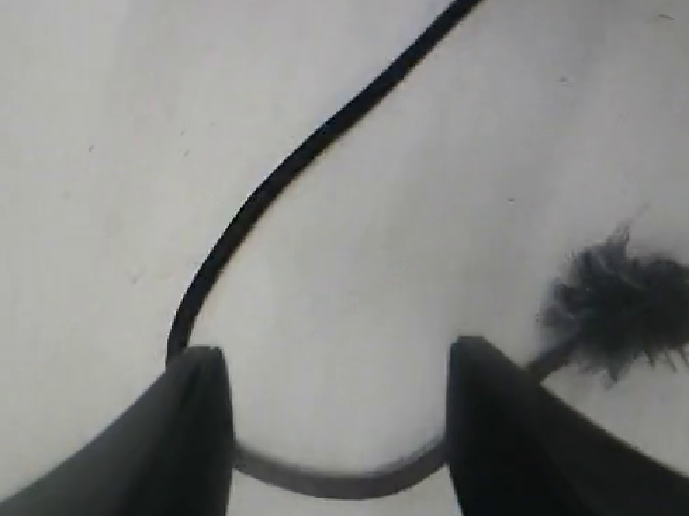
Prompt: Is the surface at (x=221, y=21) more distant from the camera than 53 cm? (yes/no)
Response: no

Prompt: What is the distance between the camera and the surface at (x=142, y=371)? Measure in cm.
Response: 26.7

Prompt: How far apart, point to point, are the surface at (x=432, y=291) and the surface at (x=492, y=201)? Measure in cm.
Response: 3.8

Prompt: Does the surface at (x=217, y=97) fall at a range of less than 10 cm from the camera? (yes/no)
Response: no

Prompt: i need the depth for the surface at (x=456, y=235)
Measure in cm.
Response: 24.6

